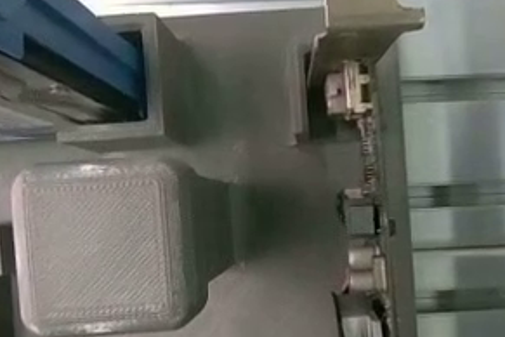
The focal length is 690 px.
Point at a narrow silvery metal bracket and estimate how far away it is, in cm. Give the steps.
Position in the image: (373, 6)
Edge pixels: (324, 25), (423, 21)
Size in pixels = sqrt((423 - 324)^2 + (25 - 21)^2) = 99 px
True size ≈ 1.9 cm
Depth = focal length * true size / size in pixels = 690 * 1.9 / 99 = 13.2 cm
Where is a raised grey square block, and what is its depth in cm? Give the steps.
Position in the image: (104, 251)
Edge pixels: (117, 159), (130, 333)
Size in pixels = sqrt((130 - 117)^2 + (333 - 159)^2) = 174 px
True size ≈ 2.8 cm
Depth = focal length * true size / size in pixels = 690 * 2.8 / 174 = 11.1 cm
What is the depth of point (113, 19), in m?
0.207
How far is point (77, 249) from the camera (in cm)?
10.8
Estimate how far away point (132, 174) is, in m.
0.109
